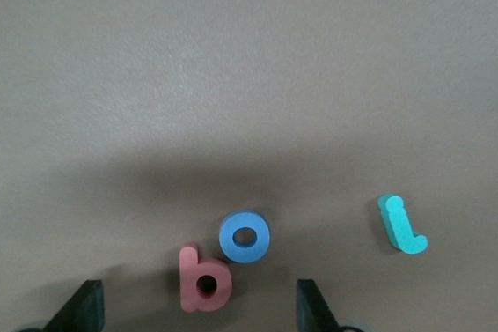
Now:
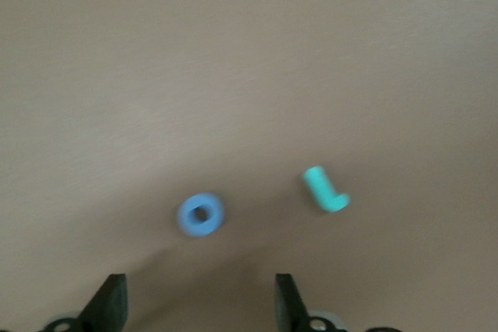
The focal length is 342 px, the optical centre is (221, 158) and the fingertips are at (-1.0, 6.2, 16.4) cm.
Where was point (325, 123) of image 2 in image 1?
[414, 143]
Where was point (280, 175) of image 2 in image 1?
[347, 198]
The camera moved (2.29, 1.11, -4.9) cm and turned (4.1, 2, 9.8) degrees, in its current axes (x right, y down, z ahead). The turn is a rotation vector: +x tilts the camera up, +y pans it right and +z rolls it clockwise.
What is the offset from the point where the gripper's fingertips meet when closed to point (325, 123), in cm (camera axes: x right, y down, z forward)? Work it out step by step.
Same point in image 1: (414, 143)
Lens distortion: small
Without the rotation = (414, 143) rotated by (-4.1, -2, -9.8) degrees = (395, 137)
Shift in x = 395 - 325 = 70 px
Pixels from centre = 395 - 221 = 174 px
Depth = (focal length × move right - pixels from centre × move ahead) / shift = (342 × 2.29 - 174 × (-4.9)) / 70 = (783.18 - (-852.6)) / 70 = 1635.78 / 70 = 23.4 cm
Right of the camera = (x - centre x) × depth / focal length = (325 - 221) × 23.4 / 342 = 7.1 cm
Down from the camera = (y - centre y) × depth / focal length = (123 - 158) × 23.4 / 342 = -2.4 cm
Offset = (right, down, depth) - fingertips = (7.1, -2.4, 23.4) - (-1.0, 6.2, 16.4) = (8.1, -8.6, 7.0) cm
Between the fingers? no
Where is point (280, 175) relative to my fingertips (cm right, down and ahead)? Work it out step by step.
Same point in image 1: (347, 198)
Lens distortion: small
Without the rotation = (347, 198) rotated by (-4.1, -2, -9.8) degrees = (342, 201)
Shift in x = 342 - 280 = 62 px
Pixels from centre = 342 - 221 = 121 px
Depth = (focal length × move right - pixels from centre × move ahead) / shift = (342 × 2.29 - 121 × (-4.9)) / 62 = (783.18 - (-592.9)) / 62 = 1376.08 / 62 = 22.2 cm
Right of the camera = (x - centre x) × depth / focal length = (280 - 221) × 22.2 / 342 = 3.8 cm
Down from the camera = (y - centre y) × depth / focal length = (175 - 158) × 22.2 / 342 = 1.1 cm
Offset = (right, down, depth) - fingertips = (3.8, 1.1, 22.2) - (-1.0, 6.2, 16.4) = (4.8, -5.1, 5.8) cm
Between the fingers? no
